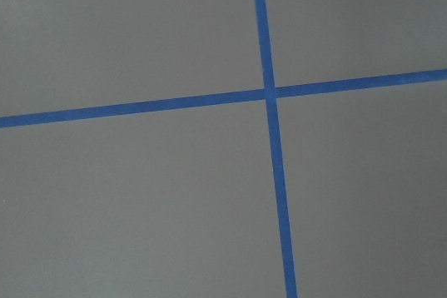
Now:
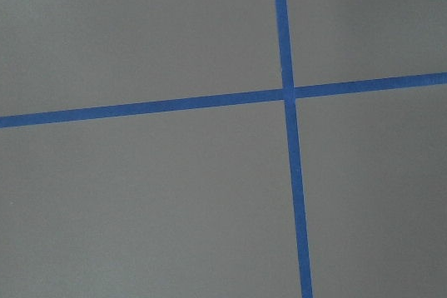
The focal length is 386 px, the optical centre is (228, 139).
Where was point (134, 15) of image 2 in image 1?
[120, 19]
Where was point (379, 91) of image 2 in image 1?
[356, 90]
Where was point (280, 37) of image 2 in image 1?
[260, 40]
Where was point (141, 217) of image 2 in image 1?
[129, 214]
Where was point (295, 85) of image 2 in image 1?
[276, 85]
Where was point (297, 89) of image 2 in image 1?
[278, 89]
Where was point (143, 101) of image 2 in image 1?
[130, 103]
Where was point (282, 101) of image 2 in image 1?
[264, 101]
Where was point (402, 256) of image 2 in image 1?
[381, 248]
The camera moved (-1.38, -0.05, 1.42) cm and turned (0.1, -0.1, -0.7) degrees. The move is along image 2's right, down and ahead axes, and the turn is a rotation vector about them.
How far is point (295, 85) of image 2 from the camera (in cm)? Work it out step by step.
Match in image 1: (276, 85)
Lens distortion: small
Corrected for the turn = (276, 85) rotated by (-0.1, 0.1, 0.7) degrees = (277, 86)
Parallax in x = 277 - 295 = -18 px
Pixels from centre = 277 - 228 = 49 px
Depth = (focal length × move right - pixels from centre × move ahead) / parallax = (386 × (-1.38) - 49 × 1.42) / (-18) = (-532.68 - 69.58) / (-18) = -602.26 / (-18) = 33.5 cm
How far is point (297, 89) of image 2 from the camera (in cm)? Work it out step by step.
Match in image 1: (278, 89)
Lens distortion: small
Corrected for the turn = (278, 89) rotated by (-0.1, 0.1, 0.7) degrees = (279, 90)
Parallax in x = 279 - 297 = -18 px
Pixels from centre = 279 - 228 = 51 px
Depth = (focal length × move right - pixels from centre × move ahead) / parallax = (386 × (-1.38) - 51 × 1.42) / (-18) = (-532.68 - 72.42) / (-18) = -605.1 / (-18) = 33.6 cm
